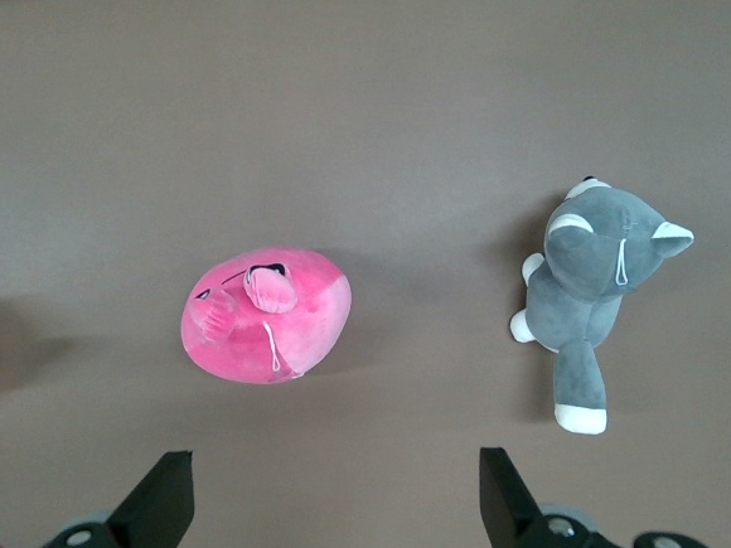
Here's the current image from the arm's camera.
i need the depth for the spot at pixel (386,247)
(in mm)
=> 615 mm.
Who's closer to the camera, the spot at pixel (576,290) or the spot at pixel (485,355)?
=> The spot at pixel (576,290).
Depth reading at the spot at pixel (490,79), in mm?
=> 605 mm.
